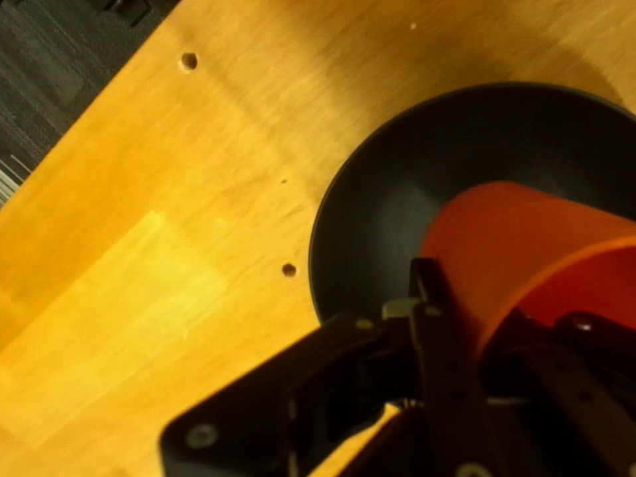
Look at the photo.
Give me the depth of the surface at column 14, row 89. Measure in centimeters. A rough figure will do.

132

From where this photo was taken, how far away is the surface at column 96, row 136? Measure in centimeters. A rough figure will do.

31

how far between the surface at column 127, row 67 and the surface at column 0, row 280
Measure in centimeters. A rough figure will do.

20

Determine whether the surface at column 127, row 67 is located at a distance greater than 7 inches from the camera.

yes

